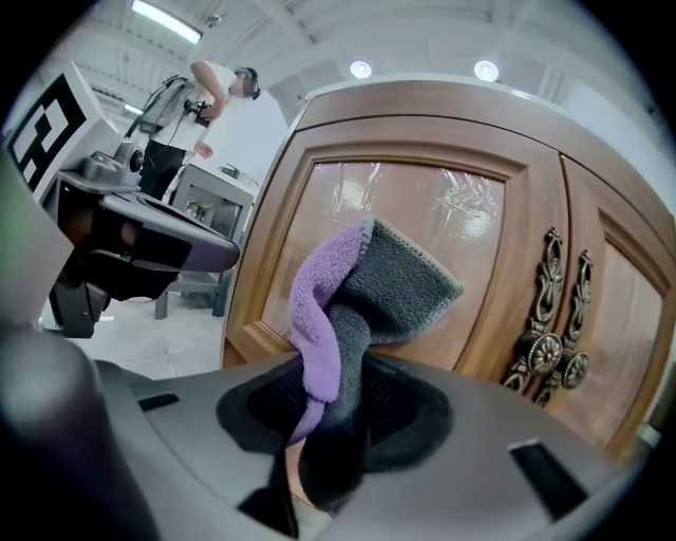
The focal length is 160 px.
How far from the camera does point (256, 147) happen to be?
2.581m

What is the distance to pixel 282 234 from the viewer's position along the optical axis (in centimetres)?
15.0

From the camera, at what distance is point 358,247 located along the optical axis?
0.082 m

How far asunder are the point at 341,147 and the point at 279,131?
14.454 feet

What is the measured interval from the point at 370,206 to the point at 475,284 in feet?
0.296

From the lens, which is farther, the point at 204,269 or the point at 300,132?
the point at 300,132

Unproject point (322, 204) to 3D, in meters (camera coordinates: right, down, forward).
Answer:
(-0.014, -0.061, 0.136)

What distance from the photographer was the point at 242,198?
720 mm

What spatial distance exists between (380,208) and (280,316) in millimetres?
130

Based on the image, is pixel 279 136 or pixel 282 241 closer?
pixel 282 241

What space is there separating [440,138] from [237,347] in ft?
0.936

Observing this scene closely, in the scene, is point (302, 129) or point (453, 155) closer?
point (453, 155)

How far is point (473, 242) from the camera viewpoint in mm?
81

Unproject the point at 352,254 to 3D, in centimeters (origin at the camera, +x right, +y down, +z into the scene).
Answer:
(0.7, -1.0, 8.2)

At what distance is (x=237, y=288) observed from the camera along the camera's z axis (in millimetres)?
169

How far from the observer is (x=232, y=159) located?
224.1 centimetres

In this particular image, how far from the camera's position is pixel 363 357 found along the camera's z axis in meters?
0.087
